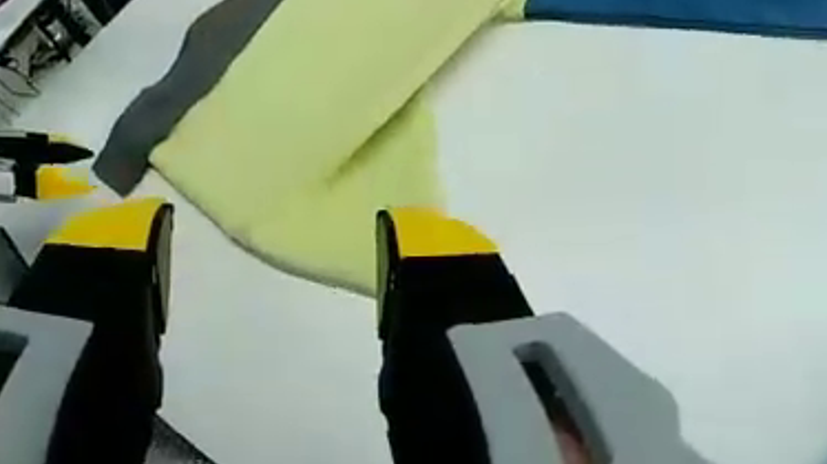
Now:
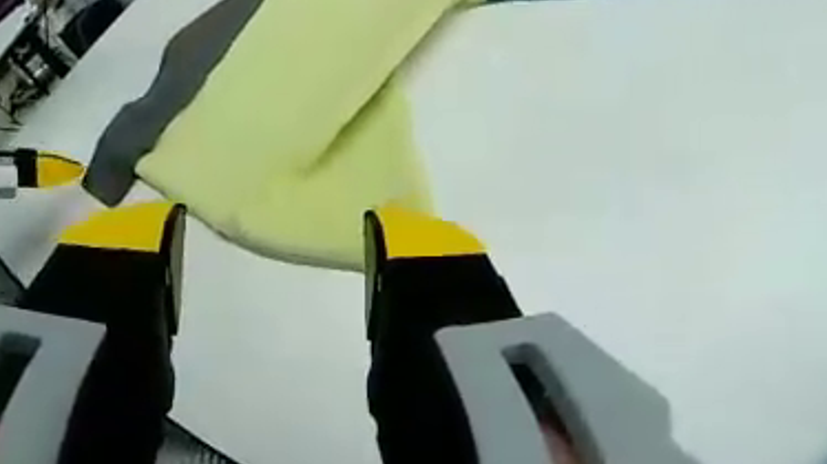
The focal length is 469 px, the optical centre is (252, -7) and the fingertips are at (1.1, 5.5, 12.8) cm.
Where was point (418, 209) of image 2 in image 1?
[433, 212]
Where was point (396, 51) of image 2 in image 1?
[427, 64]
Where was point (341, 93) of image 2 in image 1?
[370, 95]
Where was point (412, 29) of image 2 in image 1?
[445, 41]
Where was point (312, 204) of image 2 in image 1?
[331, 217]
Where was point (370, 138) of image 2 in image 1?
[394, 152]
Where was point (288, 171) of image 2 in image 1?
[308, 177]
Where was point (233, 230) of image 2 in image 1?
[246, 238]
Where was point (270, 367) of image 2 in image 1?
[276, 382]
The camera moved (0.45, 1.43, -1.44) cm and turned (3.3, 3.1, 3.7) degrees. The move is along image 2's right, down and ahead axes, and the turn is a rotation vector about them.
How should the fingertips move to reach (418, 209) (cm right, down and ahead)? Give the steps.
Same point in image 1: (433, 212)
Lens distortion: too large to triangulate
Depth by eye ≈ 19.1 cm
Right of the camera ≈ 7.7 cm
Down from the camera ≈ 10.1 cm
From the fingertips = (right, down, depth) - fingertips = (7.7, 10.1, 19.1) - (1.1, 5.5, 12.8) = (6.6, 4.6, 6.3) cm
Would the fingertips close on that exact spot? no
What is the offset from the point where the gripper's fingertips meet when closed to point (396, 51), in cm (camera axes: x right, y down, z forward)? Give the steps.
Same point in image 1: (427, 64)
Lens distortion: small
Corrected for the turn = (427, 64) rotated by (-3.3, -3.1, -3.7) degrees = (405, 80)
Shift in y = 80 - 51 = 29 px
Pixels from centre = 80 - (-7) = 87 px
Depth = (focal length * move down - pixels from centre * move ahead) / shift = (469 * 1.43 - 87 * (-1.44)) / 29 = (670.67 - (-125.28)) / 29 = 795.95 / 29 = 27.4 cm
Right of the camera ≈ 8.8 cm
Down from the camera ≈ 3.6 cm
From the fingertips = (right, down, depth) - fingertips = (8.8, 3.6, 27.4) - (1.1, 5.5, 12.8) = (7.7, -1.9, 14.6) cm
Would the fingertips close on that exact spot? no
